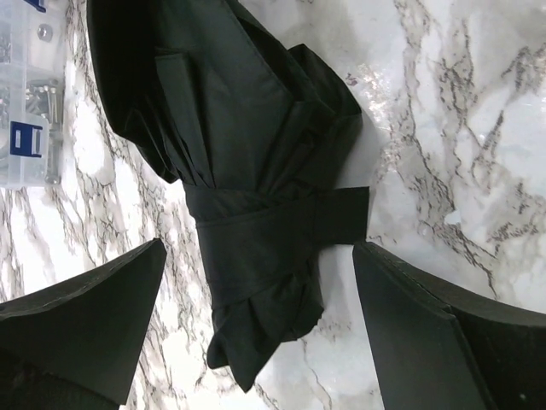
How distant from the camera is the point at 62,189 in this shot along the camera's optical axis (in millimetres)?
305

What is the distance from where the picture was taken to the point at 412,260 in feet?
0.520

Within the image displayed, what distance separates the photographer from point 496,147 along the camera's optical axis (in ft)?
0.460

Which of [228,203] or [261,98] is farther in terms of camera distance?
[228,203]

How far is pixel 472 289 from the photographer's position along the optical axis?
14.6cm

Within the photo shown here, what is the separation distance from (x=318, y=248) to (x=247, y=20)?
115mm

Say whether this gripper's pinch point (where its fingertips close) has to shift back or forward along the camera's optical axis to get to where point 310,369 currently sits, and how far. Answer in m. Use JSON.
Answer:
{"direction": "forward", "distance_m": 0.037}

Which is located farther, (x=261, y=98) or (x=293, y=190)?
(x=293, y=190)

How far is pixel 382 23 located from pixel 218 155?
106 millimetres

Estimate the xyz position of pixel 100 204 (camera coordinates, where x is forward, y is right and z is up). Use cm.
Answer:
(27.7, -14.6, 0.4)

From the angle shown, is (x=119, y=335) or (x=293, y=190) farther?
(x=293, y=190)

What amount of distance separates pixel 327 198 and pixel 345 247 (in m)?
0.034

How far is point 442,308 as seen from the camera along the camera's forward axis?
78 millimetres

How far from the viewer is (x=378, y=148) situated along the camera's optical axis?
164 mm

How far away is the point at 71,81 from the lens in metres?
0.292

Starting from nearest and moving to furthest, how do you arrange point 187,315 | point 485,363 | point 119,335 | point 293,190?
point 485,363 → point 119,335 → point 293,190 → point 187,315

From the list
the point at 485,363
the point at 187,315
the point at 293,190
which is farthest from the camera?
the point at 187,315

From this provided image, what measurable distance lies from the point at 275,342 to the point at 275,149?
83mm

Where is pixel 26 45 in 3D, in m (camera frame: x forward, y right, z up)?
(0.269, -0.203, 0.133)

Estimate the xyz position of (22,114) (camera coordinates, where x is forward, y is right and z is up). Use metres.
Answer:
(0.265, -0.203, 0.076)

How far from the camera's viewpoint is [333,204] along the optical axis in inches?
6.17

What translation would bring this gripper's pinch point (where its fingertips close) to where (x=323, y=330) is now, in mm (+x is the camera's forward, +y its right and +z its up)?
(33, 33, -47)

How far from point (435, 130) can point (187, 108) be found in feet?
0.360

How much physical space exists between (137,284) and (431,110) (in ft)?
0.472

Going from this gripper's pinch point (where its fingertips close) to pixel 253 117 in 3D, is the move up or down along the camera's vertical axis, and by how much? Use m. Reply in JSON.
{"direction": "up", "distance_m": 0.052}

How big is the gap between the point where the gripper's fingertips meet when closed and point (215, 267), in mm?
23

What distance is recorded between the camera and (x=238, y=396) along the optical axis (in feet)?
0.697
